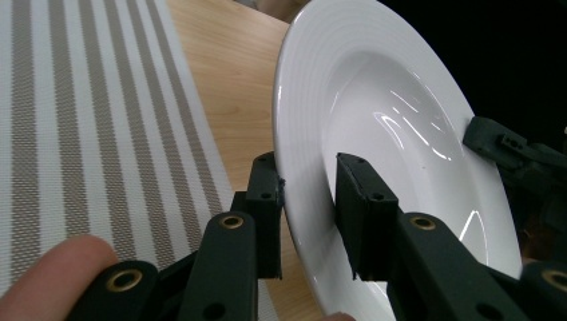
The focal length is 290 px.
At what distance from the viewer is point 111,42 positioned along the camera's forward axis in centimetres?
26.1

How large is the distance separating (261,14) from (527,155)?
44.3 centimetres

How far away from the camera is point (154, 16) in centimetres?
32.2

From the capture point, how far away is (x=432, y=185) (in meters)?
0.205

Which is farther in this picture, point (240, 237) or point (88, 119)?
point (88, 119)

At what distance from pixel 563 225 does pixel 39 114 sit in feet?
1.239

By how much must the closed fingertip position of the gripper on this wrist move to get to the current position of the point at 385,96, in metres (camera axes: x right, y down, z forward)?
(0.057, -0.048, 0.077)

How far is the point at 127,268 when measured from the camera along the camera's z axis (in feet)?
0.191

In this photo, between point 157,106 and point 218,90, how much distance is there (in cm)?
7.9

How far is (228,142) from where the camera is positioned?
27.7 cm

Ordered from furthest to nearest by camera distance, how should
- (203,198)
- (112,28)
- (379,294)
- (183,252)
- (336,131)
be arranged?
(112,28)
(203,198)
(183,252)
(336,131)
(379,294)

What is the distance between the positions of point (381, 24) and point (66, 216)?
8.83 inches

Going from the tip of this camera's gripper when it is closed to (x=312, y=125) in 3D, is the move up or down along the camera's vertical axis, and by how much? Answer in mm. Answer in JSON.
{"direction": "up", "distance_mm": 20}

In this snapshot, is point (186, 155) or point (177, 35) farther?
point (177, 35)

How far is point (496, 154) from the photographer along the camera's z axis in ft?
0.682

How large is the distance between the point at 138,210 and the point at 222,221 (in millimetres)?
149

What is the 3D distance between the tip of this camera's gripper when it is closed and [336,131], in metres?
0.055

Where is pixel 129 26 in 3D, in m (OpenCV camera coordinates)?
(-0.153, -0.134, 0.287)

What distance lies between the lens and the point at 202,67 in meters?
0.319

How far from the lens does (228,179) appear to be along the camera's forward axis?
0.823ft

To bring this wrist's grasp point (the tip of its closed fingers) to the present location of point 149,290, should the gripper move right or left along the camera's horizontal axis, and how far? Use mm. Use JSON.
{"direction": "left", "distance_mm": 35}

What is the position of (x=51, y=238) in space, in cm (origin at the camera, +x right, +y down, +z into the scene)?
(-12.7, 4.3, 15.8)

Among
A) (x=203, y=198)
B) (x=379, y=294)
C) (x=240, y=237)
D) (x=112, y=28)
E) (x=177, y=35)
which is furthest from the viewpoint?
(x=177, y=35)

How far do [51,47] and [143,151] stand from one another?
11.0 centimetres

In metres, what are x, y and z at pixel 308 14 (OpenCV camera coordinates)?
(0.011, -0.063, 0.124)

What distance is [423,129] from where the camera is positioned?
0.669 ft

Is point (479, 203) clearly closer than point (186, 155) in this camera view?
Yes
